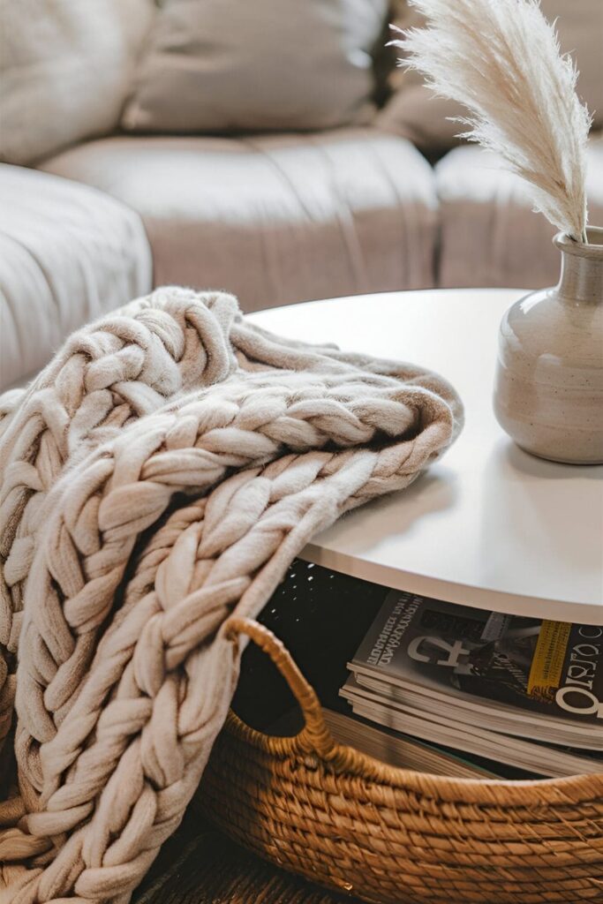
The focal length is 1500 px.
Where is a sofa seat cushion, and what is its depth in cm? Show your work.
Position in the image: (273, 211)
Edges: (42, 164), (436, 229)
Size in pixels = √((436 - 42)² + (229 - 164)²) = 399 px
Physical size ≈ 61.3 cm
Distance = focal length · physical size / size in pixels = 1500 · 61.3 / 399 = 230.5 cm
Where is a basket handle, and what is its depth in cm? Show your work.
Position in the image: (295, 683)
Edges: (248, 618), (335, 752)
Size in pixels = √((335 - 248)² + (752 - 618)²) = 160 px
Physical size ≈ 13.5 cm
Distance = focal length · physical size / size in pixels = 1500 · 13.5 / 160 = 126.6 cm
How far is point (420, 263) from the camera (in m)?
2.354
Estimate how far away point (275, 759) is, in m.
1.359
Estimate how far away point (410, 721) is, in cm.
139.7
